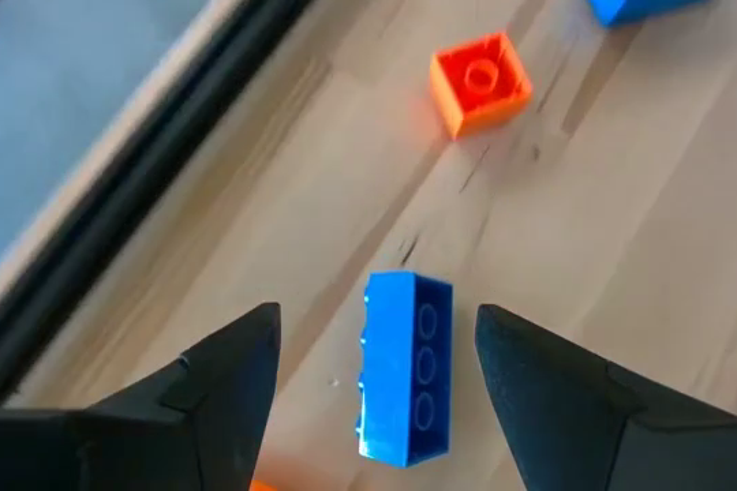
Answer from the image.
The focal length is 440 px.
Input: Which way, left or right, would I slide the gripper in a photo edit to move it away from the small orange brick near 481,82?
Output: left
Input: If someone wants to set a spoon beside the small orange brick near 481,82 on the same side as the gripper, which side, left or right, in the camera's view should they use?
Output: left
